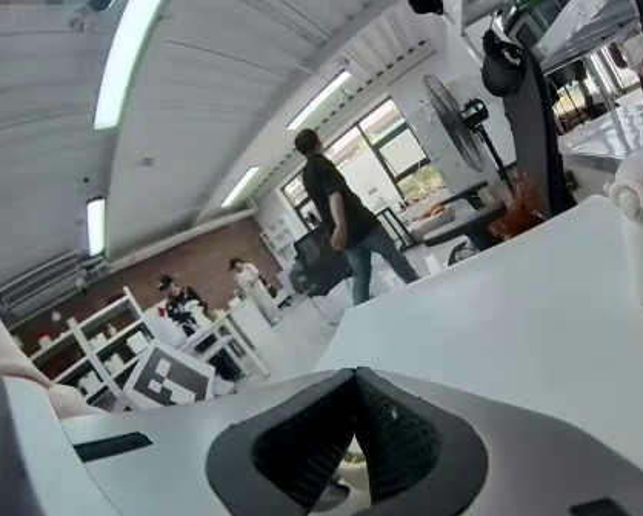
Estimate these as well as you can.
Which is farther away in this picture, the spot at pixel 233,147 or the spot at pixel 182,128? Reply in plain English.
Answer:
Of the spot at pixel 233,147 and the spot at pixel 182,128, the one with the larger depth is the spot at pixel 233,147.
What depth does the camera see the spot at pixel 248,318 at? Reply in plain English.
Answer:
From where the picture was taken, the spot at pixel 248,318 is about 389 cm away.
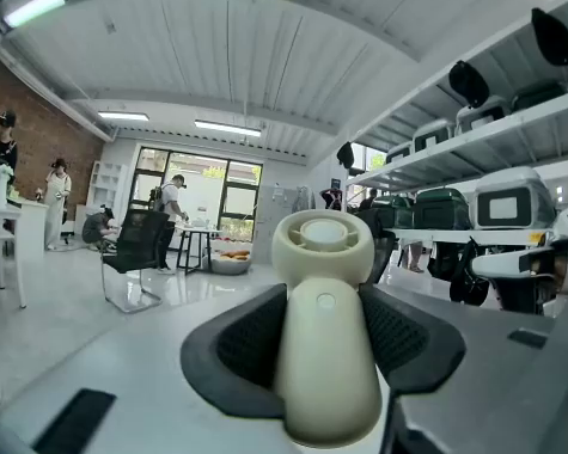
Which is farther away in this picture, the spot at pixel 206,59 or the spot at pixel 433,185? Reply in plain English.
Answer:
Of the spot at pixel 206,59 and the spot at pixel 433,185, the one with the larger depth is the spot at pixel 206,59.
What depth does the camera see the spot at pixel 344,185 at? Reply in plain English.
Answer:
From where the picture was taken, the spot at pixel 344,185 is about 153 cm away.
